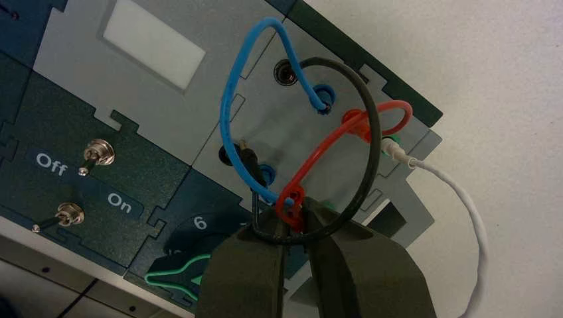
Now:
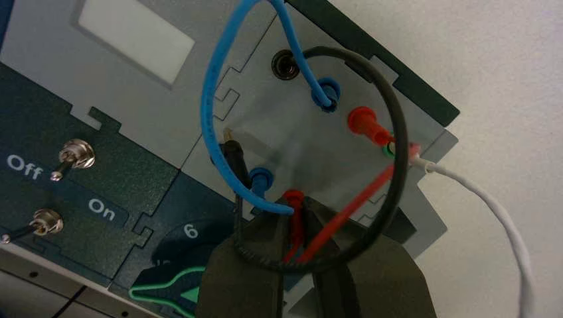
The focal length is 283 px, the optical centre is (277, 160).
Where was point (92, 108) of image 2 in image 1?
[114, 111]
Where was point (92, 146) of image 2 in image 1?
[112, 145]
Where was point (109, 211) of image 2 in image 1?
[126, 205]
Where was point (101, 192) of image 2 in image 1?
[120, 187]
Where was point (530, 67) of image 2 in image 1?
[513, 72]
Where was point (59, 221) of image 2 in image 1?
[81, 214]
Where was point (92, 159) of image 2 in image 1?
[112, 157]
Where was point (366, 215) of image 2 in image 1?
[361, 208]
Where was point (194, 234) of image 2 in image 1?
[203, 226]
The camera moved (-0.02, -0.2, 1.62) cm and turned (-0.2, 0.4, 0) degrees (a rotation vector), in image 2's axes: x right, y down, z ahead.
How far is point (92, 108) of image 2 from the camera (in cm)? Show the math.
Same point in image 1: (114, 111)
Lens distortion: small
With the camera's turn undone = (114, 111) rotated by (0.2, -0.4, 0) degrees = (111, 110)
Disparity in x = 111 - 92 = 19 px
Pixels from centre = 111 - 277 = -166 px
Depth = (focal length * move right - pixels from centre * move ahead) / disparity = (283 * (-0.02) - (-166) * 1.62) / 19 = (-5.66 - (-268.92)) / 19 = 263.26 / 19 = 13.9 cm
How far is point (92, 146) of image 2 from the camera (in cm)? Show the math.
Same point in image 1: (112, 145)
Lens distortion: small
With the camera's turn undone = (112, 145) rotated by (0.2, -0.4, 0) degrees = (109, 144)
Disparity in x = 109 - 92 = 17 px
Pixels from centre = 109 - 277 = -168 px
Depth = (focal length * move right - pixels from centre * move ahead) / disparity = (283 * (-0.02) - (-168) * 1.62) / 17 = (-5.66 - (-272.16)) / 17 = 266.5 / 17 = 15.7 cm
